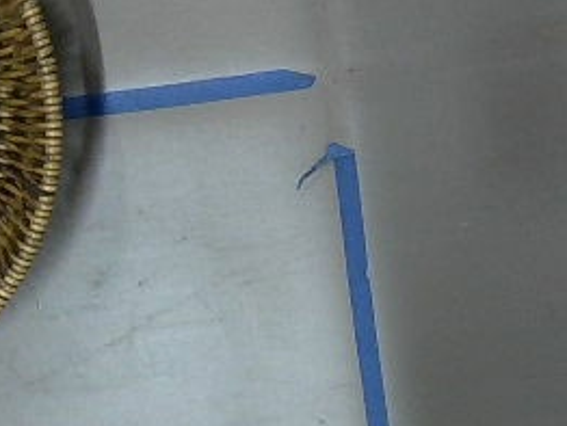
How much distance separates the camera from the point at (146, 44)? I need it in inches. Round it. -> 18
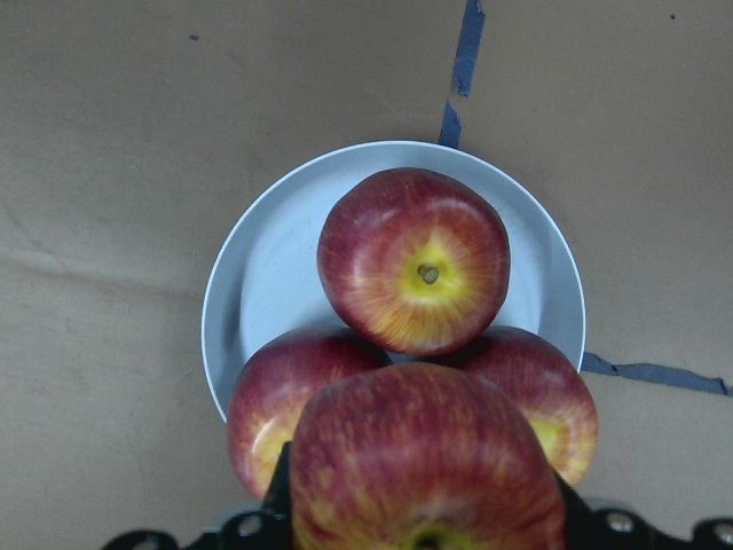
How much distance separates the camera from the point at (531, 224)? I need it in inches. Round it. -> 10
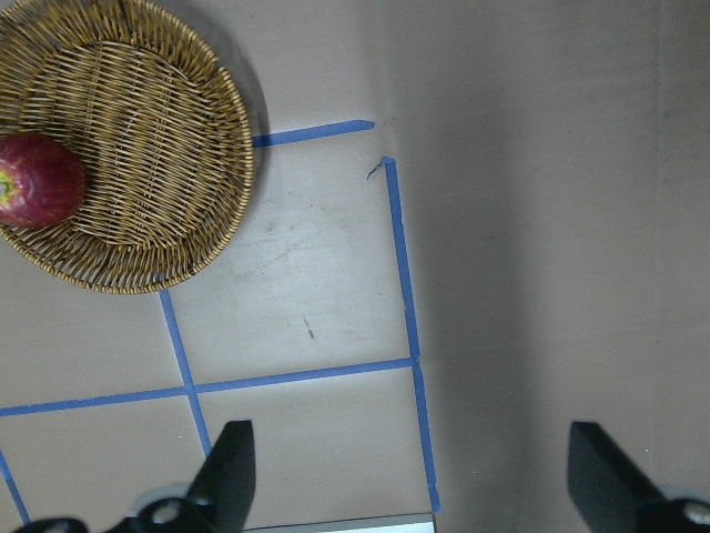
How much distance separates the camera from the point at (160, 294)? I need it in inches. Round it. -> 20
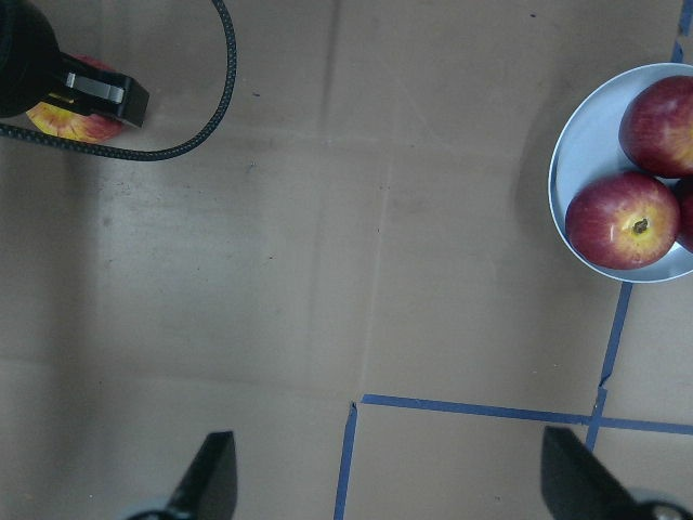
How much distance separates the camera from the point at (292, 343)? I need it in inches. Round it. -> 19
